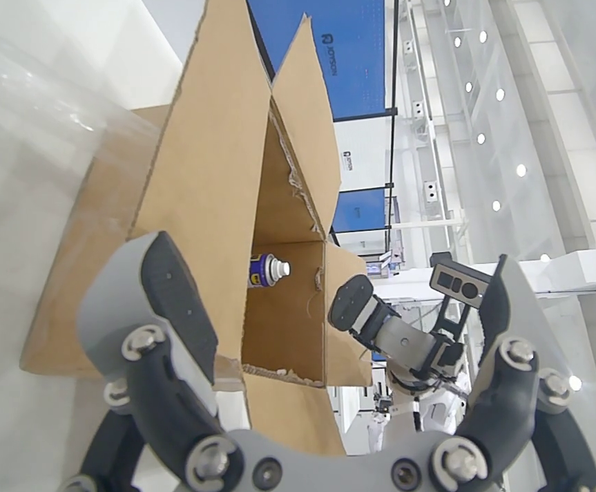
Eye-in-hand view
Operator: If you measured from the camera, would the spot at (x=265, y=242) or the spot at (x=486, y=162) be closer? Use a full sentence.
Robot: Of the spot at (x=265, y=242) and the spot at (x=486, y=162), the one in front from the camera's view is the spot at (x=265, y=242).
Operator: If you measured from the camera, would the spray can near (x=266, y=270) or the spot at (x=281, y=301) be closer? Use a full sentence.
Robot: Of the spray can near (x=266, y=270) and the spot at (x=281, y=301), the one in front from the camera's view is the spray can near (x=266, y=270).
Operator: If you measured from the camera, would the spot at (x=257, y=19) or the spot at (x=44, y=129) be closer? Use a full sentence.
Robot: Of the spot at (x=257, y=19) and the spot at (x=44, y=129), the one in front from the camera's view is the spot at (x=44, y=129).
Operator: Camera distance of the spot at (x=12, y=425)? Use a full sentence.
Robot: The spot at (x=12, y=425) is at a depth of 0.230 m.
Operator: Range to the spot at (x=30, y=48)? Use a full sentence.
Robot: Measured from the camera, the spot at (x=30, y=48) is 0.256 m away.
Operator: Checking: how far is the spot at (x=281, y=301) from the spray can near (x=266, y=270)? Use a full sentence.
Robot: Measured point to point, the spot at (x=281, y=301) and the spray can near (x=266, y=270) are 0.102 m apart.
